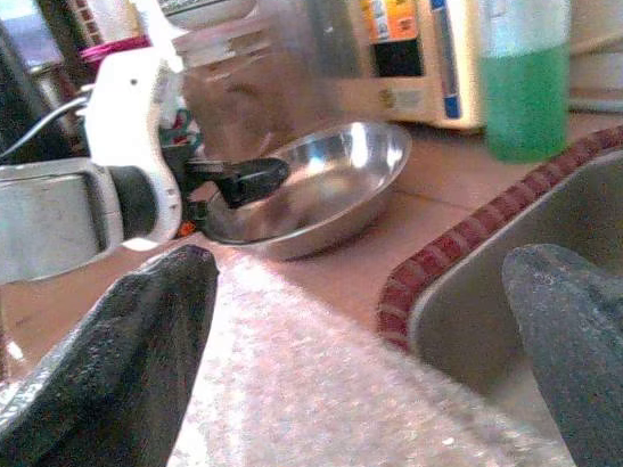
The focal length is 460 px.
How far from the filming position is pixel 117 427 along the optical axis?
60 mm

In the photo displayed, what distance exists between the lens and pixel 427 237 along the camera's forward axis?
29.0cm

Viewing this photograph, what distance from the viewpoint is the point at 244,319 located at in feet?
0.765

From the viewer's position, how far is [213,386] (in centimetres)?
19.6

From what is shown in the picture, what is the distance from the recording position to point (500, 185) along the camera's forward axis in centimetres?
32.3

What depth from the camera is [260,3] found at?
1.406 feet

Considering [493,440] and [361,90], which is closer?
[493,440]

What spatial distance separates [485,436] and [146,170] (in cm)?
22.2

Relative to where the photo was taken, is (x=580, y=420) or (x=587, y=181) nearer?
(x=580, y=420)

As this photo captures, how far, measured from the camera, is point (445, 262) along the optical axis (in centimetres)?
27.3

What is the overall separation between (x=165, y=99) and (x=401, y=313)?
0.188 metres

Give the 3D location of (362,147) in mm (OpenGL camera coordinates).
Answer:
(42, 71, -374)

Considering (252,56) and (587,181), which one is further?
(252,56)

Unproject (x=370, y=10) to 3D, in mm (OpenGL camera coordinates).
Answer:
(52, 197, -401)

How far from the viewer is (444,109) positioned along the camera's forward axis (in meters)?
0.386

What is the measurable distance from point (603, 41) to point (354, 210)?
0.327 m

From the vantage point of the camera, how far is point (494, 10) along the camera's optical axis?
30.3 cm

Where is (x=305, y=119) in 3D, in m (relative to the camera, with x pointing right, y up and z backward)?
(-0.006, 0.114, -0.455)

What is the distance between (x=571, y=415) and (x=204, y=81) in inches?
16.36

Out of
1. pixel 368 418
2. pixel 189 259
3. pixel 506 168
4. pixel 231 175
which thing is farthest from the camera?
pixel 506 168

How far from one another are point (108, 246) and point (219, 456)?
0.133 meters

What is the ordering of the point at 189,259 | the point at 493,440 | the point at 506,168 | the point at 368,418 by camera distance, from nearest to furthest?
the point at 189,259
the point at 493,440
the point at 368,418
the point at 506,168
